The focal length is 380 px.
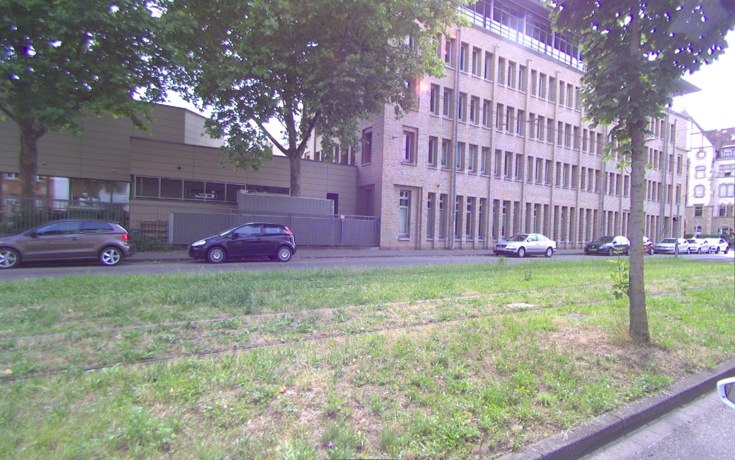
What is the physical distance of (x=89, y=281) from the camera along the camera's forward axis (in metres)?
7.64

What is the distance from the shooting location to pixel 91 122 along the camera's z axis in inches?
837

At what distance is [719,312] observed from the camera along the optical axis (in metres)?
6.87

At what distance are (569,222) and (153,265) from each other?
3282 cm

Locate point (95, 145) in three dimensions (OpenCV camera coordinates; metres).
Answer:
(-15.61, -4.75, 21.37)

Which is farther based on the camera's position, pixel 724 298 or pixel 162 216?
pixel 162 216

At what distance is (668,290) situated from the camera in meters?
9.47

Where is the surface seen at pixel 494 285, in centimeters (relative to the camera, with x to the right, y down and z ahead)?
(298, 121, 904)

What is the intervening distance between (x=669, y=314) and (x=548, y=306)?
2.07m

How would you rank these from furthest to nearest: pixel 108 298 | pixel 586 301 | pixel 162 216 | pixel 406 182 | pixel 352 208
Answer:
pixel 352 208 → pixel 406 182 → pixel 162 216 → pixel 586 301 → pixel 108 298

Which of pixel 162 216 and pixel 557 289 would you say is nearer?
pixel 557 289

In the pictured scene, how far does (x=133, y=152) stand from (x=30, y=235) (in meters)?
8.71

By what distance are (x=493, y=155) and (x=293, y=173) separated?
51.9 feet

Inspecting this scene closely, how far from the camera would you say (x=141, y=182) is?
890 inches

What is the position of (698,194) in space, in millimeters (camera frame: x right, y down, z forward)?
(62061, -7024, 71355)

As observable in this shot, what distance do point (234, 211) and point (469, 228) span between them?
641 inches

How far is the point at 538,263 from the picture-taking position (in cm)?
1544

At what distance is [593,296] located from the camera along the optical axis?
8.43 m

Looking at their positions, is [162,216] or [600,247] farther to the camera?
[600,247]

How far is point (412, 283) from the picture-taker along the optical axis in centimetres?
887

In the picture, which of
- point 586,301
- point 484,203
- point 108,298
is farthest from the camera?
point 484,203

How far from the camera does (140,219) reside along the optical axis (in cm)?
1869

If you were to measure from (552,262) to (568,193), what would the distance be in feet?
65.1
